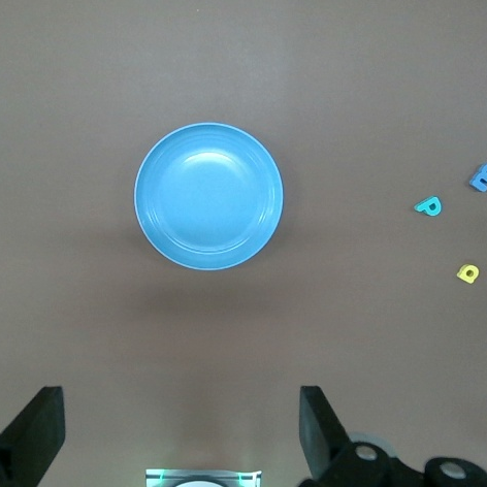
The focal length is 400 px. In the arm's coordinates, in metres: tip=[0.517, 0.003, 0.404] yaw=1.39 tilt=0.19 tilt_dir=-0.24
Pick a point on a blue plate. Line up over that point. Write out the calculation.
Blue plate: at (207, 196)
Where the gripper would land: (204, 208)
Gap right in the image ≈ 0.005 m
Gap up in the image ≈ 0.016 m
Image right, in the arm's axes = (cos(yaw), sin(yaw)) = (cos(1.39), sin(1.39)) = (0.180, 0.984)
Image up, in the arm's axes = (-sin(yaw), cos(yaw)) = (-0.984, 0.180)
Move = gap right * image right + gap up * image up = 0.005 * (0.180, 0.984) + 0.016 * (-0.984, 0.180) = (-0.015, 0.008) m
New position = tip + move = (0.517, 0.003) + (-0.015, 0.008) = (0.502, 0.011) m
Distance to move = sqrt((-0.015)^2 + 0.008^2) = 0.017 m
Already lined up (within 0.02 m)? 0.017 < 0.02, so yes
